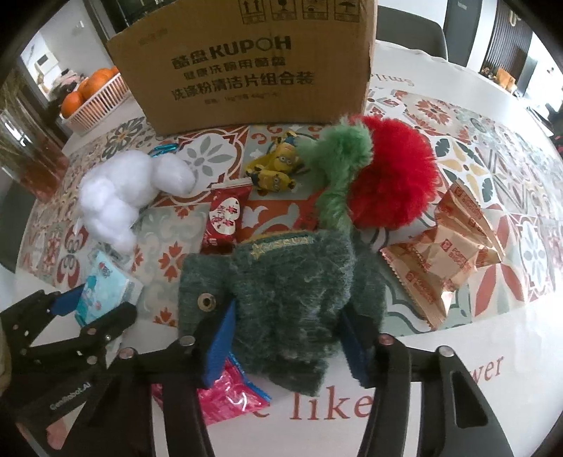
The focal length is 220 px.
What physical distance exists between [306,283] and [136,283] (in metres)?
0.13

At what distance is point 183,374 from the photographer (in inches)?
2.26

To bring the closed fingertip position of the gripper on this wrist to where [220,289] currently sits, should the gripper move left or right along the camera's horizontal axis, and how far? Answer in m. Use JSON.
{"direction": "left", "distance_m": 0.038}

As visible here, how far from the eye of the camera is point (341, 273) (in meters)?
0.10

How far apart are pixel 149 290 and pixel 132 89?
0.657 feet

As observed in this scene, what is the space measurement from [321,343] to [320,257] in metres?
0.04

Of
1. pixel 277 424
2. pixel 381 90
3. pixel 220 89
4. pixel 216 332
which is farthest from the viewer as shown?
pixel 381 90

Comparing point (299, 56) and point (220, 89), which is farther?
point (220, 89)

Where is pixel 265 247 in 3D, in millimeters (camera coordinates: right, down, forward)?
(-11, 3, 118)

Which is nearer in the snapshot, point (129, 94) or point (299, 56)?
point (299, 56)

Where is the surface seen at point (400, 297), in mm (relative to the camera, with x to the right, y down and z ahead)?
(76, 37, 126)

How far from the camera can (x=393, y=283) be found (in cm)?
13.0

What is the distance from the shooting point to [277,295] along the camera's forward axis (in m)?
0.11

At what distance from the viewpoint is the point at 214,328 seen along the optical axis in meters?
0.08

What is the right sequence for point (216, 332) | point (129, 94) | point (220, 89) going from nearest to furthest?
point (216, 332), point (220, 89), point (129, 94)

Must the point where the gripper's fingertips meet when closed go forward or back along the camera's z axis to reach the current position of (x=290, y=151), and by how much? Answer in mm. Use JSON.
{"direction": "forward", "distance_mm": 19}

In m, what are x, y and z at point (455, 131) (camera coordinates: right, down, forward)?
(0.213, -0.138, 0.180)

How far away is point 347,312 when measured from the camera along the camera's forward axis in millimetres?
96

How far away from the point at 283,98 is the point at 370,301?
0.17 metres

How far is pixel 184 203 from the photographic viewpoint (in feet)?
0.56

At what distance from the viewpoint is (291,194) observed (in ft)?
0.53

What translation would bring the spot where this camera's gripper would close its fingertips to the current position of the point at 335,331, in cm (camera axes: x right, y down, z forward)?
(2.4, 0.8, -3.1)

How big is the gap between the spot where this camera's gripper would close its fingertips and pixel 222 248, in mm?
53

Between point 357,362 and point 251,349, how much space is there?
5.8 centimetres

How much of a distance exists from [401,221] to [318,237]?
5.0 cm

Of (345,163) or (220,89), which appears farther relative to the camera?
(220,89)

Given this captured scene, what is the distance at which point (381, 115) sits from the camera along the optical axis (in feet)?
0.63
